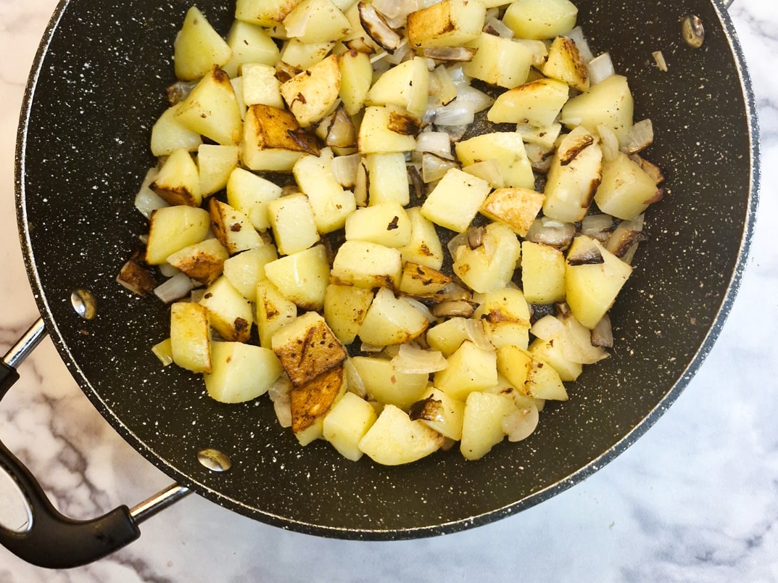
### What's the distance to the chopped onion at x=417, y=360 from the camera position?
470 mm

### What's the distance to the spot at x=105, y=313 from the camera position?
478 mm

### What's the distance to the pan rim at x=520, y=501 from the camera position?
431 mm

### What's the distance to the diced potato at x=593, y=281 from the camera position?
473 mm

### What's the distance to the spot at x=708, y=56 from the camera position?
470 mm

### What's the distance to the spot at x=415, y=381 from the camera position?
468 mm

